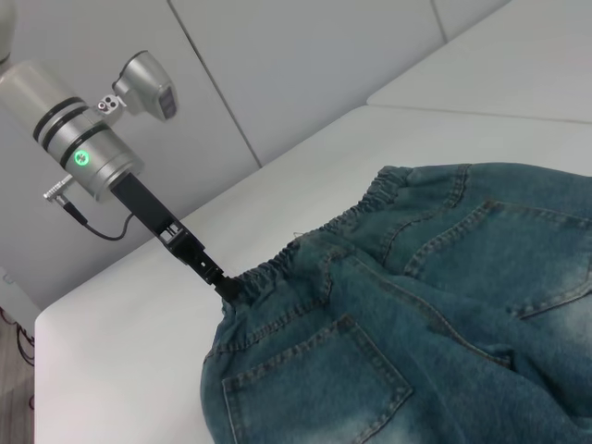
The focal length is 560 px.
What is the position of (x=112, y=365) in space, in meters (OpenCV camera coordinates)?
(-0.203, 0.153, 0.604)

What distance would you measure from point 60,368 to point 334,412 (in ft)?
1.32

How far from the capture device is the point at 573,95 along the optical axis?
622 mm

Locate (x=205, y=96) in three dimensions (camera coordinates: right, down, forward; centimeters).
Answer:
(-14.9, -19.6, 86.6)

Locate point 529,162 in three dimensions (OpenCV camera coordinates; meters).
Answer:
(0.223, -0.060, 0.554)

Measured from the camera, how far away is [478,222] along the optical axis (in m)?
0.50

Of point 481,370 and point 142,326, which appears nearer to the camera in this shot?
point 481,370

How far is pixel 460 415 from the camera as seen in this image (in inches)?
13.01

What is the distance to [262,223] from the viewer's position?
73.8 cm

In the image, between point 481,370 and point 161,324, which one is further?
point 161,324

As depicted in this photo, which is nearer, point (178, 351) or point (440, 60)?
point (178, 351)

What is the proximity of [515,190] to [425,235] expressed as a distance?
87 mm

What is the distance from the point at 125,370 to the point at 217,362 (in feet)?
0.47

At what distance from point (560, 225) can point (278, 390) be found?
257 millimetres

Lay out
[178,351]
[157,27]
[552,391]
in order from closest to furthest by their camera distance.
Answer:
[552,391] < [178,351] < [157,27]

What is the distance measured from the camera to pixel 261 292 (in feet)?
1.85

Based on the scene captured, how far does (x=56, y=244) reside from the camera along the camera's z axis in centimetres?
84.5

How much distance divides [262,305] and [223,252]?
0.19m

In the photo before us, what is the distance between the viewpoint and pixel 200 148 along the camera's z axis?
890 millimetres

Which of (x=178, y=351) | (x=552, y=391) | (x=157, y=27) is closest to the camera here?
(x=552, y=391)

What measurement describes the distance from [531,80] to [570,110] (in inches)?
5.06

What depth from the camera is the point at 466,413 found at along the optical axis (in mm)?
328

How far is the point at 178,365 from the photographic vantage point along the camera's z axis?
1.786ft
